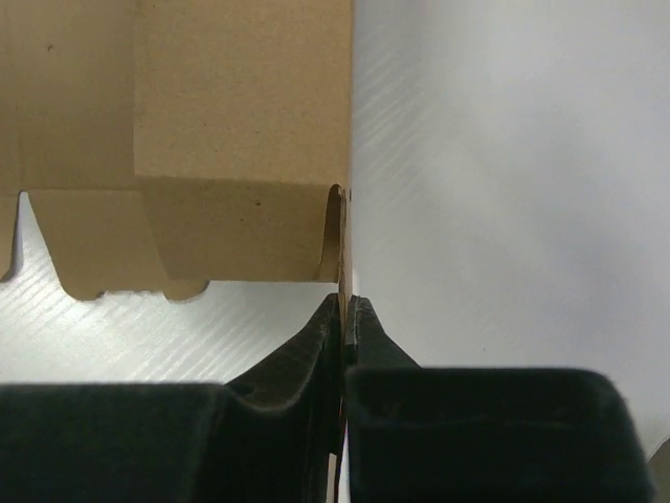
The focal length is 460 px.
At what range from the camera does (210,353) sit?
0.212 meters

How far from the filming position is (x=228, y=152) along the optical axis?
0.111 metres

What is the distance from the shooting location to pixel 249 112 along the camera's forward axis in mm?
111

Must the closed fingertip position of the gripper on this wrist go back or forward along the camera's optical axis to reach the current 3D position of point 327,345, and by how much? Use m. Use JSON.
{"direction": "back", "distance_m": 0.051}

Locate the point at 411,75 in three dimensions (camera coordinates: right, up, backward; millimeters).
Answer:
(36, 82, -210)

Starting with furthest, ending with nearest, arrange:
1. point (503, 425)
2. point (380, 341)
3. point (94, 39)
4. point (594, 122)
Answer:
point (594, 122), point (94, 39), point (380, 341), point (503, 425)

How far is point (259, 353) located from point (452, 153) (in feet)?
0.431

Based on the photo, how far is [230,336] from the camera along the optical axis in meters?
0.212

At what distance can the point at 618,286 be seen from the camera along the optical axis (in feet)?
0.746

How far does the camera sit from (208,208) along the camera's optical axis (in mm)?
120

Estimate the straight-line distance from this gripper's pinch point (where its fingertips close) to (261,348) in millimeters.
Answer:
80

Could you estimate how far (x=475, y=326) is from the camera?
22.2 centimetres

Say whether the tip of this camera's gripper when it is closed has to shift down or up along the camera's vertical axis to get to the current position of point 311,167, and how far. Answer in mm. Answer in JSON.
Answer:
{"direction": "up", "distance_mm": 39}

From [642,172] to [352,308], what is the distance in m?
0.192

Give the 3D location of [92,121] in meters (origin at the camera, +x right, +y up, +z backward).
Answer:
(-0.102, 0.055, -0.197)

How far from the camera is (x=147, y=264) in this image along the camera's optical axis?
20.5cm

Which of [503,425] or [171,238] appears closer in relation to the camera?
[503,425]

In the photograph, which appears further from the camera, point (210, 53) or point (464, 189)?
point (464, 189)

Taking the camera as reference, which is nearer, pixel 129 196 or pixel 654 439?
pixel 129 196

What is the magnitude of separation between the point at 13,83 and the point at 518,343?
10.04 inches

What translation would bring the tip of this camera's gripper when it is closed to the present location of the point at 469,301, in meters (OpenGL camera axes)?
(0.062, -0.007, -0.072)

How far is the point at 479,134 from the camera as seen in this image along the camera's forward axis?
215mm

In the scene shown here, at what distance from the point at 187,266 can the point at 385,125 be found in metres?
0.115

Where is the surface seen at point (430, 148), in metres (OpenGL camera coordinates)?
(0.046, 0.049, -0.213)

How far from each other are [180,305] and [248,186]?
114 mm

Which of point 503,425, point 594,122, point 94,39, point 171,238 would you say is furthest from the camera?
point 594,122
